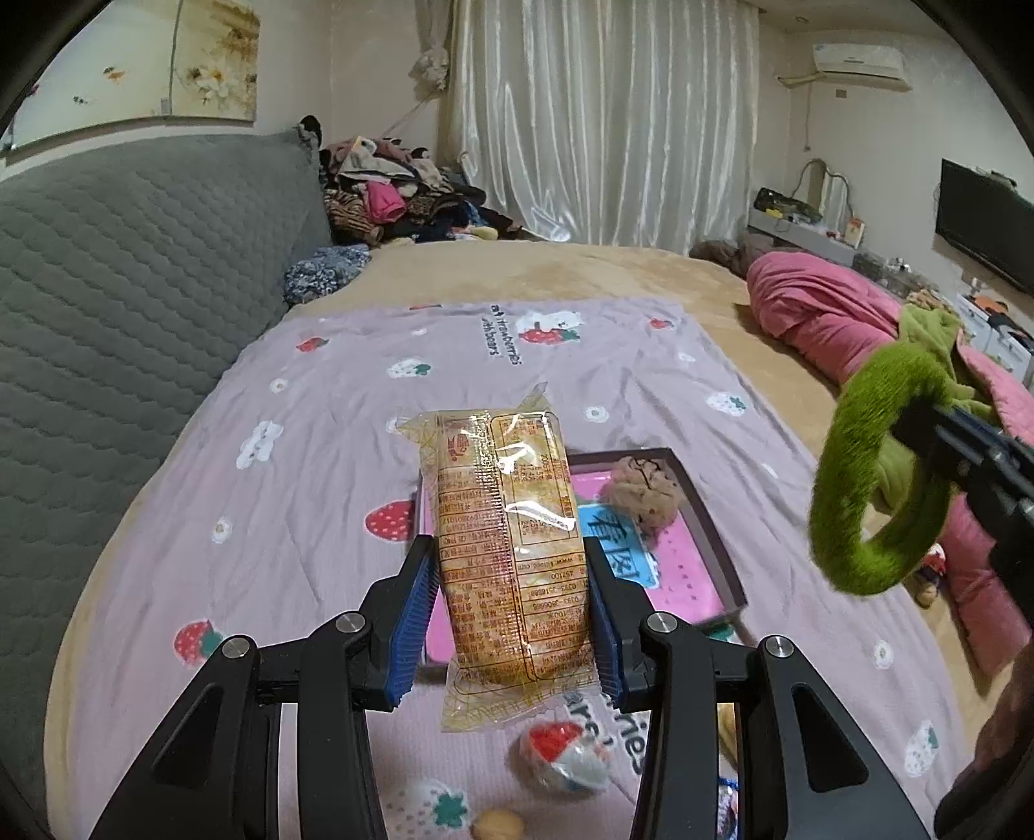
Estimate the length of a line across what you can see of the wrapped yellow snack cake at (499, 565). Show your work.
Physical size: about 3.9 cm
Opposite edges: (439, 573), (584, 555)
Size in the image = sqrt((584 - 439)^2 + (573 - 555)^2) = 146 px
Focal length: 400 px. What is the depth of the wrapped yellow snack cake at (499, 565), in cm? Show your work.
Depth = focal length * physical size / size in the image = 400 * 3.9 / 146 = 10.7 cm
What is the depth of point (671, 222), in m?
2.364
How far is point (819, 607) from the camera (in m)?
0.312
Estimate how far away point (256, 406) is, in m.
0.552
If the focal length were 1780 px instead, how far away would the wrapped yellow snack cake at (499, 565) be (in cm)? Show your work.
Depth = focal length * physical size / size in the image = 1780 * 3.9 / 146 = 47.5 cm
